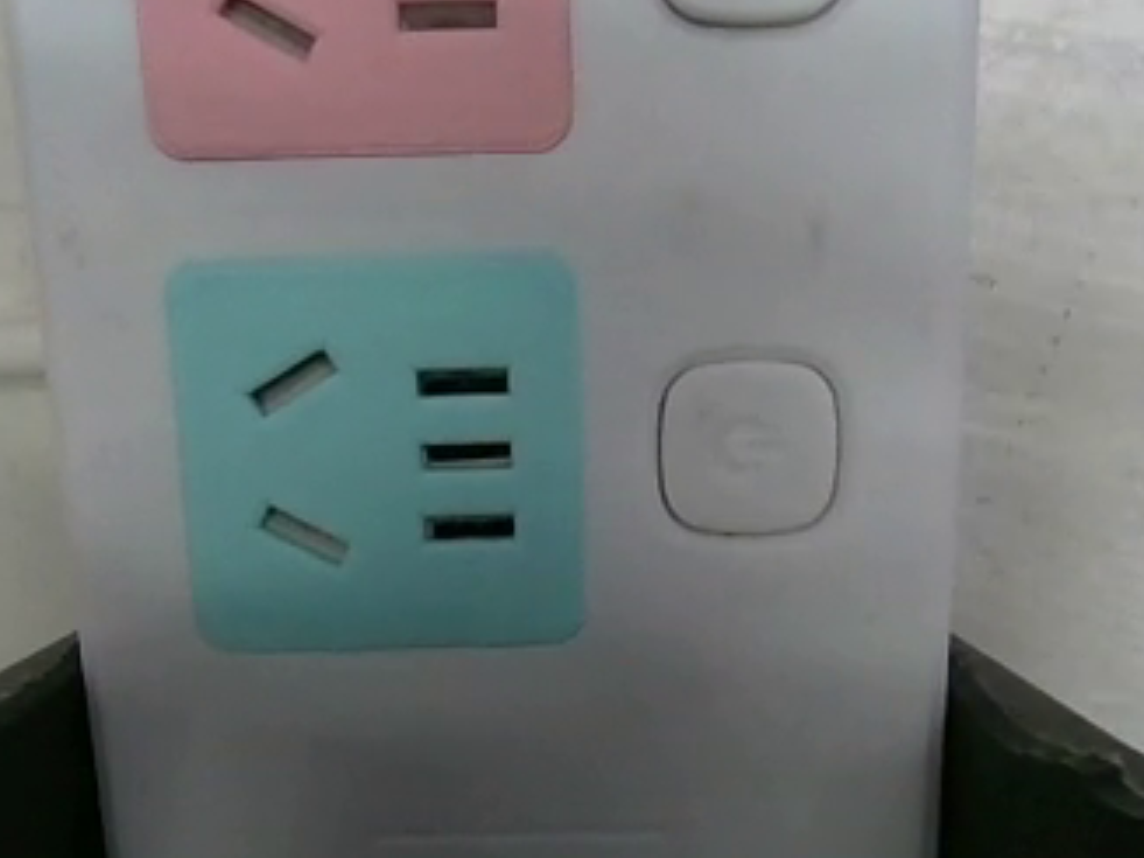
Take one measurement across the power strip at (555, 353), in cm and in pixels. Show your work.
Actual size ≈ 7.8 cm
Opposite edges: (50, 353), (956, 353)
Size in the image = 956 - 50 = 906 px
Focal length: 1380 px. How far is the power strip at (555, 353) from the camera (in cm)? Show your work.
Depth = focal length × actual size / size in the image = 1380 × 7.8 / 906 = 11.9 cm
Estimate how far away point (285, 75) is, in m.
0.112
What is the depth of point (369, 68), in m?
0.112
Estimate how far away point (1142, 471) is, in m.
0.144
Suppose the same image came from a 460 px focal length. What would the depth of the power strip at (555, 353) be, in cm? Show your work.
Depth = focal length × actual size / size in the image = 460 × 7.8 / 906 = 4.0 cm
